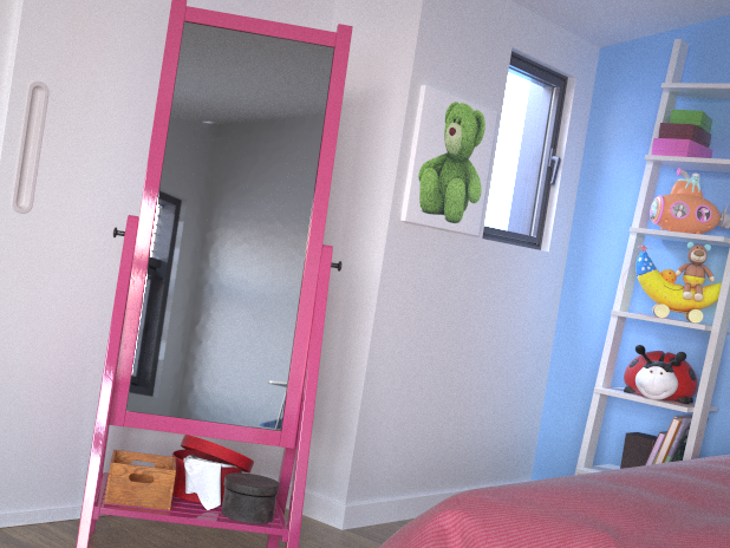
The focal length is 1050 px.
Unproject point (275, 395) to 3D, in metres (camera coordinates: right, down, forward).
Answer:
(-0.24, 0.32, 2.74)

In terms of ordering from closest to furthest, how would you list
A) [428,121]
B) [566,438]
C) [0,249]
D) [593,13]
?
[0,249]
[428,121]
[593,13]
[566,438]

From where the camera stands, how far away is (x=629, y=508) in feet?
6.99

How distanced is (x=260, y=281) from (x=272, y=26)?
0.68 metres

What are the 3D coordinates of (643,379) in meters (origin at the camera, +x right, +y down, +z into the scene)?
(0.95, 0.36, 3.67)

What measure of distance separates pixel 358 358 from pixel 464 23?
118 cm

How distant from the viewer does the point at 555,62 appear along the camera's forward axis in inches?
159

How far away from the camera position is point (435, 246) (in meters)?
3.57

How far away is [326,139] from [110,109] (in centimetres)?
63

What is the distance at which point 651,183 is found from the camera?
395 centimetres

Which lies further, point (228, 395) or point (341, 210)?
point (341, 210)

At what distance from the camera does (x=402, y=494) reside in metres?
3.61

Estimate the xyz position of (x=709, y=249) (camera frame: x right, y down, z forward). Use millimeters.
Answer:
(1200, -85, 3767)

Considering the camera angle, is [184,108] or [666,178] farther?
[666,178]

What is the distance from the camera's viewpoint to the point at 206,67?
275 centimetres

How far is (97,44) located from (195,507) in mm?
1277

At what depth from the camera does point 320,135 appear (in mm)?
2801

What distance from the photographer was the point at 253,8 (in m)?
3.26

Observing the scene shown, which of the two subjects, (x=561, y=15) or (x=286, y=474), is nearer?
(x=286, y=474)

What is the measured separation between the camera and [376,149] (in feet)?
11.2

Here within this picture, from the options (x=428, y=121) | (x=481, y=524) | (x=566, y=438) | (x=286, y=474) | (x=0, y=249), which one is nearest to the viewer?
(x=481, y=524)

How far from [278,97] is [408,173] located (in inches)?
28.6

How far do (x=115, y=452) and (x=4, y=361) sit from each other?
0.39 meters
